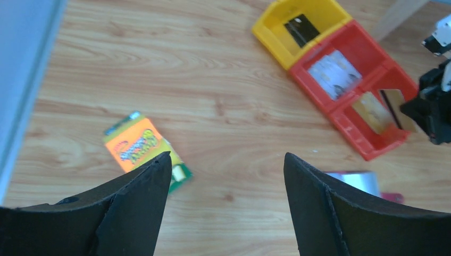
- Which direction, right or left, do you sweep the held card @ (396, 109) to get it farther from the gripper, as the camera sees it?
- Right
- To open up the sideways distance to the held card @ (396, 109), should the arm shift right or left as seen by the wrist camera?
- Left
